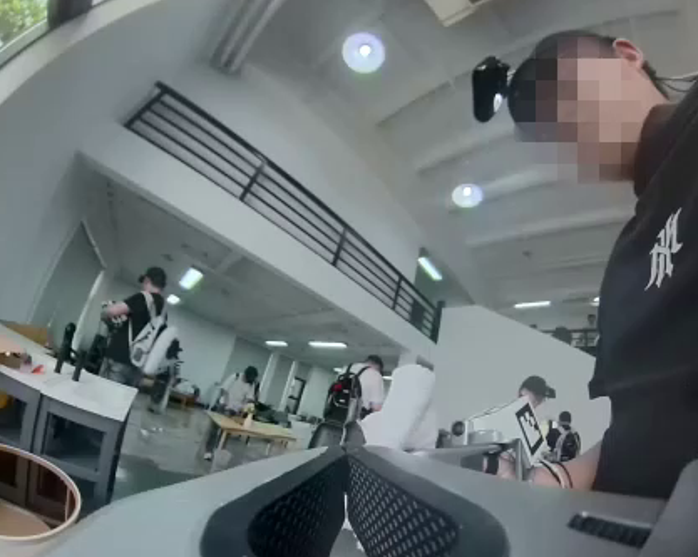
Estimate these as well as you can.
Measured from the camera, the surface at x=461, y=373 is 4.73 meters away.
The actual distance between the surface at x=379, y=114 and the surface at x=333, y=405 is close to 4.54 meters.
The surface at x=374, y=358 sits 2.43 meters from the camera.
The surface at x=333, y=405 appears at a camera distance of 2.09 meters.
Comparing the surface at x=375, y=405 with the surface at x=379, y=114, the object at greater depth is the surface at x=379, y=114.
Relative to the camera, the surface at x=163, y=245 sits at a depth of 3.60 meters.
